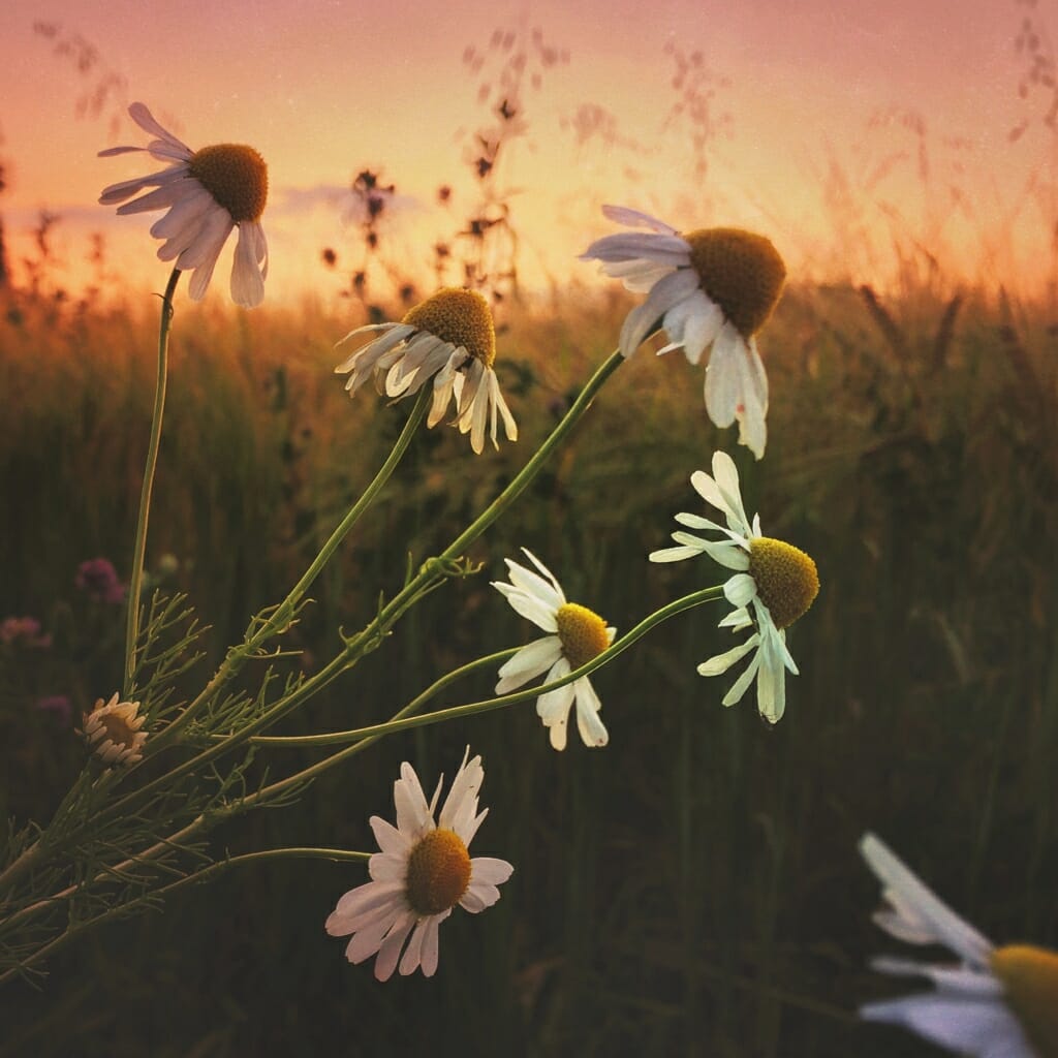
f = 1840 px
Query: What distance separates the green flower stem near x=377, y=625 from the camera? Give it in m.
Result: Roughly 0.169 m
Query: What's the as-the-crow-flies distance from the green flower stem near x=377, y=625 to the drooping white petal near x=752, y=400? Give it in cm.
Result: Roughly 4.0 cm
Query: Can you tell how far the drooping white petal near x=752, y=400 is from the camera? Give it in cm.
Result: Roughly 16.4 cm
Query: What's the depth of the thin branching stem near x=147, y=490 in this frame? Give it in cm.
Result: Roughly 16.6 cm
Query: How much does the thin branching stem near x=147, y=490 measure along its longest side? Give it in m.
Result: Roughly 0.039 m
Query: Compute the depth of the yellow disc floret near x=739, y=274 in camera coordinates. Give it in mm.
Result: Roughly 169 mm
